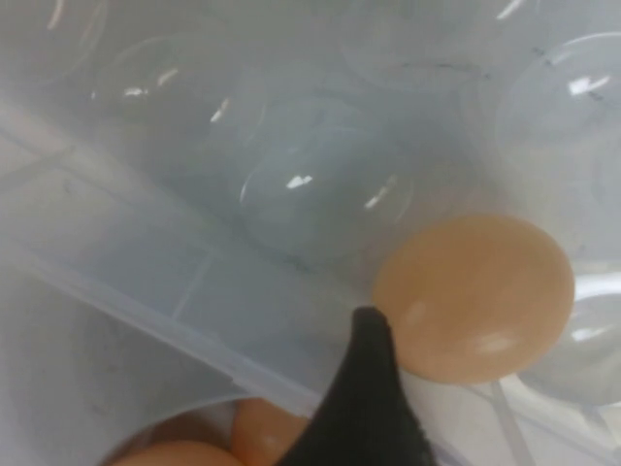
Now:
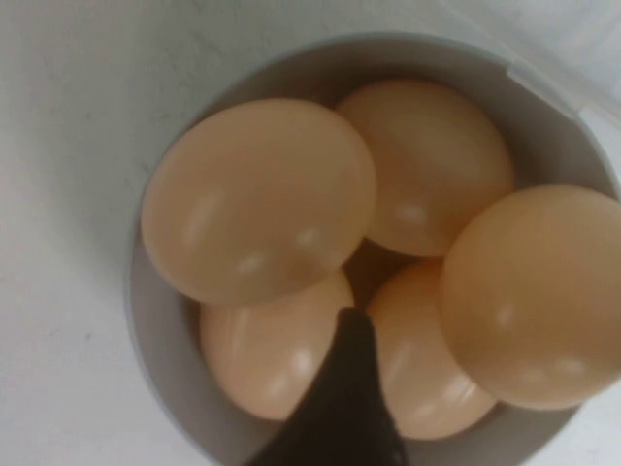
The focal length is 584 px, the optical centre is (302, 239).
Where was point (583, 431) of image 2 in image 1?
out of view
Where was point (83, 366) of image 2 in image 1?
out of view
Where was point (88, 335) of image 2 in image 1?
out of view
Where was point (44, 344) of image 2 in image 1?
out of view
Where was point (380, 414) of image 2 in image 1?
on the gripper
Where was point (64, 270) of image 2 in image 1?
out of view
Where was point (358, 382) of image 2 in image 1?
on the gripper
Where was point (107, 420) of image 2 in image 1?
out of view
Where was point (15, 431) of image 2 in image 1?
out of view
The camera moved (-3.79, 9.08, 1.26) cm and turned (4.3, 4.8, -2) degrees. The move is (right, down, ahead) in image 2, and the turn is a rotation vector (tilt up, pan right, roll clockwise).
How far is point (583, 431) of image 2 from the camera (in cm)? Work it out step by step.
In image 1: out of view, so can't triangulate
Depth by eye ≈ 20.8 cm
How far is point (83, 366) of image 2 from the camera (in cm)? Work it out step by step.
In image 1: out of view, so can't triangulate
Depth by eye ≈ 20.2 cm
